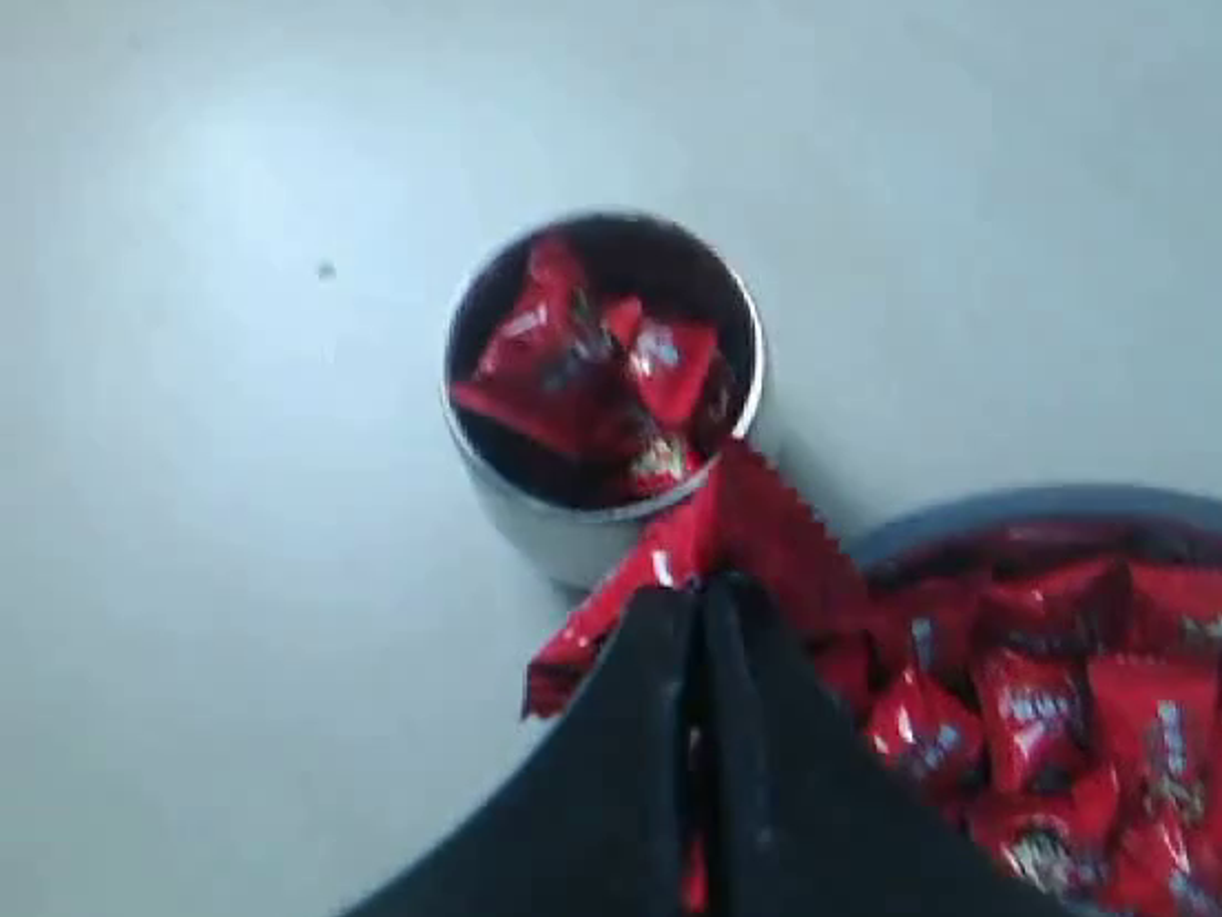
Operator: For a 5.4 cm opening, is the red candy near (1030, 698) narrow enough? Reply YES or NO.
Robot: YES
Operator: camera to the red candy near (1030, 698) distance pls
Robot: Approximately 24 cm.
